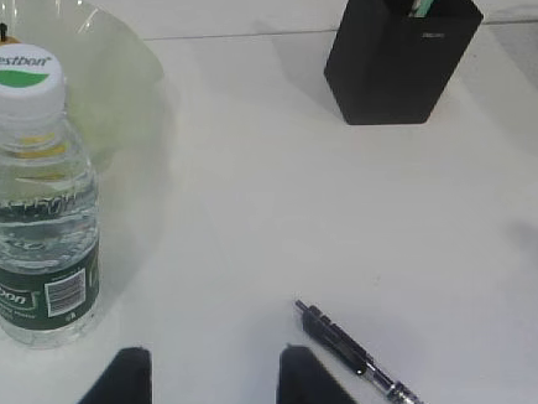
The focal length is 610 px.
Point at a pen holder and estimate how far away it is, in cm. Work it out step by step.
Pixel: (393, 60)
Opposite edges: (340, 27), (455, 67)
Size in the image = sqrt((455 - 340)**2 + (67 - 27)**2) = 122 px
Actual size ~ 9.6 cm
Depth = focal length * actual size / size in the image = 610 * 9.6 / 122 = 48.0 cm
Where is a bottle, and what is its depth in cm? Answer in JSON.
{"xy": [34, 184], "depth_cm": 25.3}
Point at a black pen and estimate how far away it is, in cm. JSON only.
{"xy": [317, 325], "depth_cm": 37.3}
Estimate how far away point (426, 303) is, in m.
0.404
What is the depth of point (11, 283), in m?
0.292
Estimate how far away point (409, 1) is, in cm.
49.8
